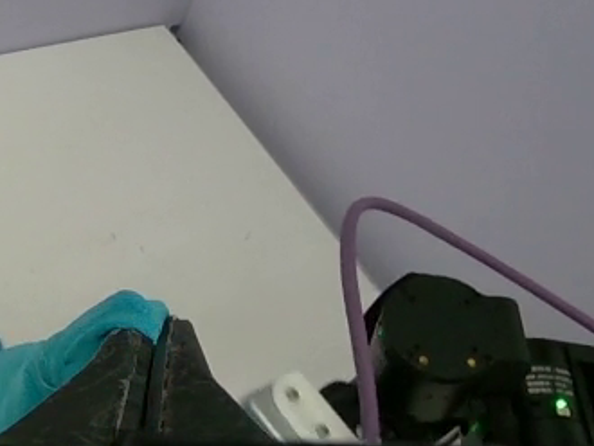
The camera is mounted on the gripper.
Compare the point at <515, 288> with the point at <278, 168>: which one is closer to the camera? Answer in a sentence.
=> Of the two, the point at <515, 288> and the point at <278, 168>, the one nearest the camera is the point at <515, 288>.
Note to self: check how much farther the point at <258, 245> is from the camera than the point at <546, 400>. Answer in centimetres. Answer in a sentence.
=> In this image, the point at <258, 245> is behind the point at <546, 400> by roughly 50.8cm.
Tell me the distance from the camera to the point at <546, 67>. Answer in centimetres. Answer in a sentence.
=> The range from the camera to the point at <546, 67> is 77.1cm.
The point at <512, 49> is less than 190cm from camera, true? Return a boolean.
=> True
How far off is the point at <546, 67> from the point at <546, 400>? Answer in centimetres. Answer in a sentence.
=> A straight line from the point at <546, 400> to the point at <546, 67> would be 47.3cm long.
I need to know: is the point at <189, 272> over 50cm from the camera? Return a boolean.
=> True
